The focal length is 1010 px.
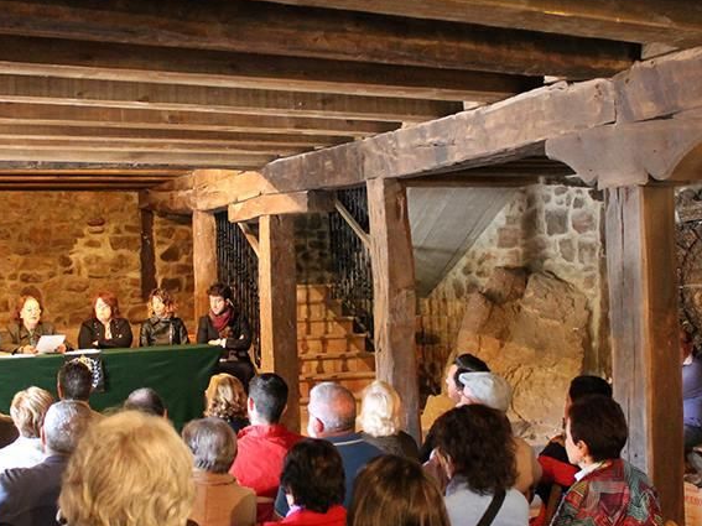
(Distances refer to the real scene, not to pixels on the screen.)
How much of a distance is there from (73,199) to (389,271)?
544cm

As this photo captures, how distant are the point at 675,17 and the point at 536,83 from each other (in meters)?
1.34

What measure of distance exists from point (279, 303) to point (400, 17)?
403 centimetres

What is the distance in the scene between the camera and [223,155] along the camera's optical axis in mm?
7176

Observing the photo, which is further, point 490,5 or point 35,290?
point 35,290

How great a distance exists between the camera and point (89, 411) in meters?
3.50

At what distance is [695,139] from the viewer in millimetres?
4313

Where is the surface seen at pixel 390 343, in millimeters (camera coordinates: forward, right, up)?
(6414, 249, -512)

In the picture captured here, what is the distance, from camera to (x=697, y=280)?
8413mm

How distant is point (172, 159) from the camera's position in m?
7.25

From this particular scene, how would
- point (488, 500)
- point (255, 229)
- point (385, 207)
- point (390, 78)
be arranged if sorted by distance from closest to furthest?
point (488, 500) → point (390, 78) → point (385, 207) → point (255, 229)

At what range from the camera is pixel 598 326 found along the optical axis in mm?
9067

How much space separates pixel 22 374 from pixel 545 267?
5032 millimetres

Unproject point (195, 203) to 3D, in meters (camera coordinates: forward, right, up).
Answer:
(9.20, -1.43, 0.55)

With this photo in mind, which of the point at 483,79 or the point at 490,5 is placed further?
the point at 483,79

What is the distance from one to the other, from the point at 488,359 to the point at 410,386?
128 inches

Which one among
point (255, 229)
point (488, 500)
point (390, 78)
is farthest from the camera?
point (255, 229)

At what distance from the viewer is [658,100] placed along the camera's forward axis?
4414 mm

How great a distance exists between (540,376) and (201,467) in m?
6.31

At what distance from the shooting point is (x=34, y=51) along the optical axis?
4.01 metres

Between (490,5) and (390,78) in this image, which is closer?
(490,5)

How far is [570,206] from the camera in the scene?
30.8ft

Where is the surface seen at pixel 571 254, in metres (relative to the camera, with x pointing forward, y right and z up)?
(9.37, 2.02, 0.08)
